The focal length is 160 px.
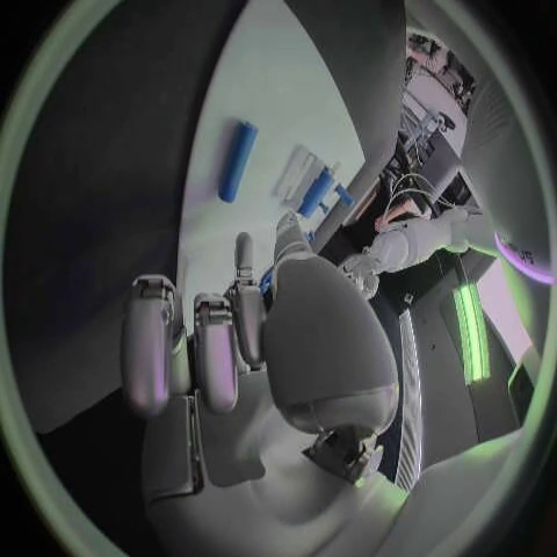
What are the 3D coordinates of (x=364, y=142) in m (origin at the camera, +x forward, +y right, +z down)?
(0.239, 0.180, -0.219)

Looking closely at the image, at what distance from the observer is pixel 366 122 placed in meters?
0.188

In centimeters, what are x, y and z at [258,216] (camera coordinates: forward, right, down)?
(18.8, -2.2, -6.2)

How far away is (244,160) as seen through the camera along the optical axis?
0.317ft

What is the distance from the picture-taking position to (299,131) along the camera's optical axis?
0.129m

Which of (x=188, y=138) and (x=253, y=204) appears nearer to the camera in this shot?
(x=188, y=138)

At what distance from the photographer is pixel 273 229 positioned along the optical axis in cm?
24.0

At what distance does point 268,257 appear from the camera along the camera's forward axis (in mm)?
312

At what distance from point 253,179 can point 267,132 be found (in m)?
0.039

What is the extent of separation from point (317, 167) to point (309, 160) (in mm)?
19

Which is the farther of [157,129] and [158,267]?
[158,267]

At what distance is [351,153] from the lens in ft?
0.773

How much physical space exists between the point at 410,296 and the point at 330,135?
341.0cm

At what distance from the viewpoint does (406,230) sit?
0.345 m

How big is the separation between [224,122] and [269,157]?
5.8cm

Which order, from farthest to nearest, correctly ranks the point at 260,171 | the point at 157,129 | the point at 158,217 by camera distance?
the point at 260,171 → the point at 158,217 → the point at 157,129

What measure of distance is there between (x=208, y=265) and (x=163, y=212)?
0.289ft

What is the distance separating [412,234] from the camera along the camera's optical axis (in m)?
0.332

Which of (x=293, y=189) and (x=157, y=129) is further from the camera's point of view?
(x=293, y=189)

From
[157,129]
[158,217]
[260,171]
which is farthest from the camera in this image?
[260,171]

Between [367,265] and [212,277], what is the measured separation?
0.377 metres

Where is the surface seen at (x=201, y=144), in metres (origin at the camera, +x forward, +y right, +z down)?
(0.081, -0.048, -0.070)

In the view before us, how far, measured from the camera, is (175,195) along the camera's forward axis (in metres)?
0.096
